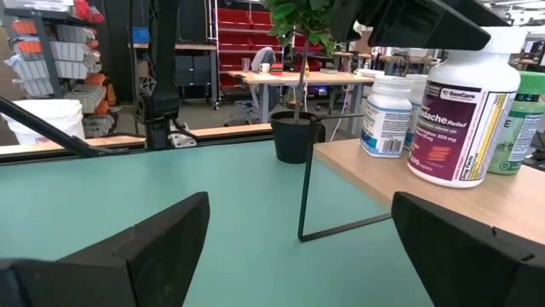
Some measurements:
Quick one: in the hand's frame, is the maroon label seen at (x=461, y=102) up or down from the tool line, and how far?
up by 1.7 centimetres
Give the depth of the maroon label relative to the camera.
22.3 centimetres
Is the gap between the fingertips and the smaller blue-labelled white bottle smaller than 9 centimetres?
no
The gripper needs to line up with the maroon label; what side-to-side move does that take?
right by 14.3 centimetres
